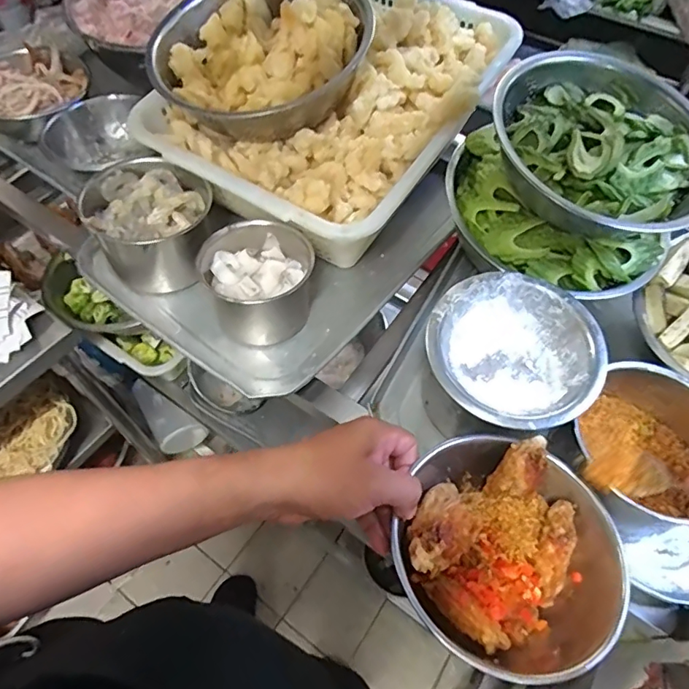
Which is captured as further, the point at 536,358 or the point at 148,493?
the point at 536,358

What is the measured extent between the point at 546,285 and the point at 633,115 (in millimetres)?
225

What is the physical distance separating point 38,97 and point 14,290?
31.0 cm

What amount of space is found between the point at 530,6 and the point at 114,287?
1485mm

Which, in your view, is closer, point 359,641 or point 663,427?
point 663,427

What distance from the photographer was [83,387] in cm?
111.5

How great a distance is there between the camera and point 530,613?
37.9cm

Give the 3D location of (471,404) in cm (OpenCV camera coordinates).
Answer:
(10.9, 5.2, 43.0)

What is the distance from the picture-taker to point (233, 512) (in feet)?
1.13

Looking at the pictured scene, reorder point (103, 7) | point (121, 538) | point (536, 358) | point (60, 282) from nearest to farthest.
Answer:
point (121, 538) < point (536, 358) < point (103, 7) < point (60, 282)

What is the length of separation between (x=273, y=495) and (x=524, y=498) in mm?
205

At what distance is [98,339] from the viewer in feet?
3.16

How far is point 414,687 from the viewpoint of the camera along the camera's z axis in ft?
4.16

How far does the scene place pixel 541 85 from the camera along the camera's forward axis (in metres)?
0.55

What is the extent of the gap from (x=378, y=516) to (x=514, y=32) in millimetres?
616

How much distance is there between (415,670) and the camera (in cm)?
128.4

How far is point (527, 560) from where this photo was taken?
1.250ft

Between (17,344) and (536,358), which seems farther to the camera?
(17,344)

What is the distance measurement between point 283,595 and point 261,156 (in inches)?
47.98

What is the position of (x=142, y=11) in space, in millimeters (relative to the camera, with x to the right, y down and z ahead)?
(-302, -498, 746)

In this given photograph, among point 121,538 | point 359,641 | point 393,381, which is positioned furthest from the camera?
point 359,641

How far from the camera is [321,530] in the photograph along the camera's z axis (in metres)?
1.40

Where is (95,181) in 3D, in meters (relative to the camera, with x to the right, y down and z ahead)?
(-0.290, -0.190, 0.581)
